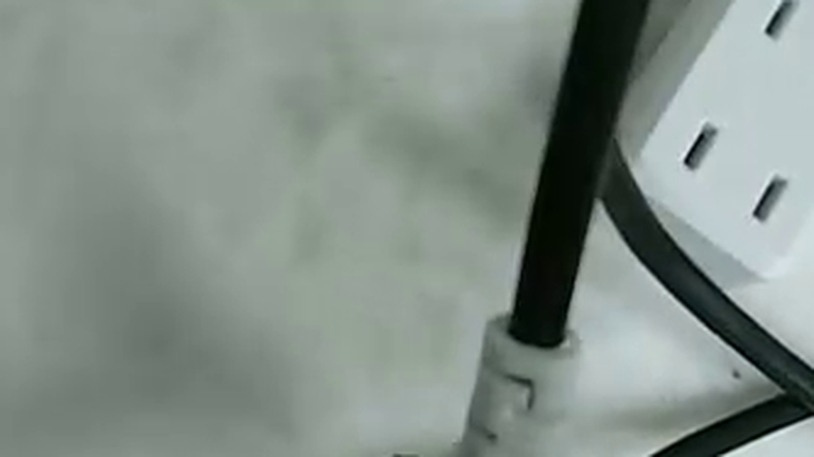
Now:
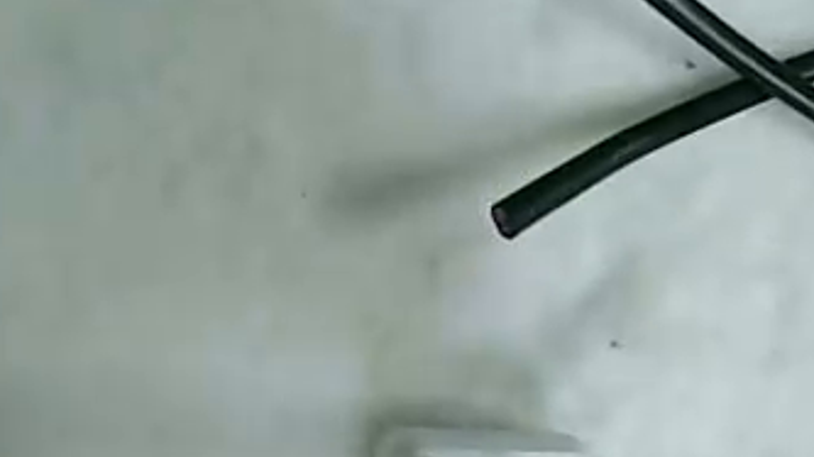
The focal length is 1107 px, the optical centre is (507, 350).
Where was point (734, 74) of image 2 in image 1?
[779, 389]
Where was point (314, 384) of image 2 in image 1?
out of view
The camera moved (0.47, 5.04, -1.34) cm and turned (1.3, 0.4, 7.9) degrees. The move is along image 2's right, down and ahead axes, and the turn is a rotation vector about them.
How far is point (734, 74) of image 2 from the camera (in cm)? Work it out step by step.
Match in image 1: (779, 389)
Lens distortion: small
With the camera's turn undone = (779, 389) rotated by (-1.3, -0.4, -7.9) degrees = (776, 377)
Shift in y = 377 - 74 = 303 px
Pixels from centre = 377 - 350 = 27 px
Depth = (focal length * move down - pixels from centre * move ahead) / shift = (1107 * 5.04 - 27 * (-1.34)) / 303 = (5579.28 - (-36.18)) / 303 = 5615.46 / 303 = 18.5 cm
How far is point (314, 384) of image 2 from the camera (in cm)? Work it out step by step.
Match in image 1: out of view, so can't triangulate
Depth ~ 16.8 cm
